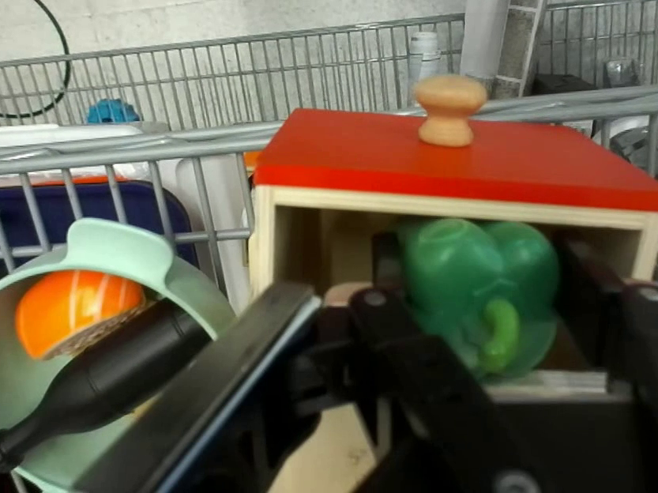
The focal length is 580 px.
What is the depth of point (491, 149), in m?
0.18
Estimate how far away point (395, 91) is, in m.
0.86
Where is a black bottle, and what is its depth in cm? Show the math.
Position in the image: (122, 369)
Edges: (71, 360), (111, 420)
Size in pixels = √((111 − 71)² + (420 − 360)²) = 72 px
Real size ≈ 3.0 cm
Distance from the camera = focal length × real size / size in pixels = 580 × 3.0 / 72 = 24.2 cm
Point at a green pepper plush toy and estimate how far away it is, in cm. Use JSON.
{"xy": [479, 266], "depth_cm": 14.1}
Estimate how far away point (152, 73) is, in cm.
90.4
